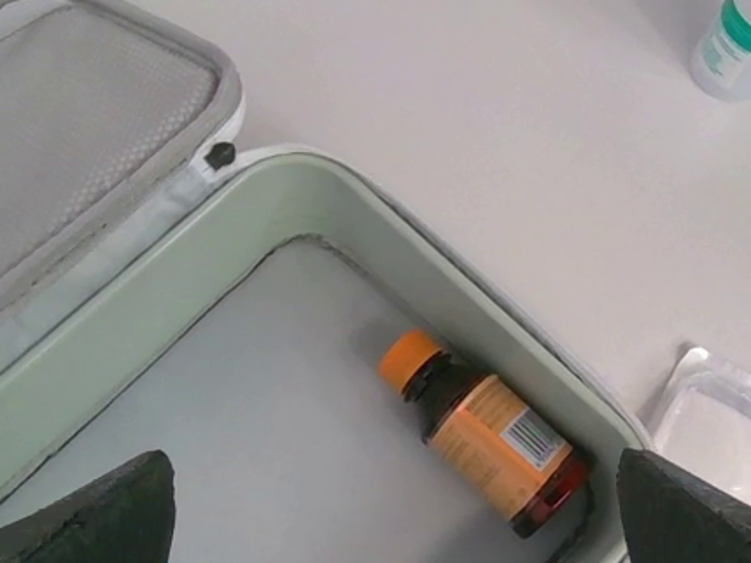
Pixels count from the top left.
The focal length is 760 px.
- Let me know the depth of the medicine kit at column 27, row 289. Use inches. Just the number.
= 11.1
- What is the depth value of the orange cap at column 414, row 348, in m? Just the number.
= 0.334
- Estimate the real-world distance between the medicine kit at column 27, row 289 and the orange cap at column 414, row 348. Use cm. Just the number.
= 15.6
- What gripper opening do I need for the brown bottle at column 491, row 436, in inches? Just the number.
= 1.6
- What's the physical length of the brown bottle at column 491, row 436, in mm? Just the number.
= 100
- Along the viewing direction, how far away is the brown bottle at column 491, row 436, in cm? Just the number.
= 31.5
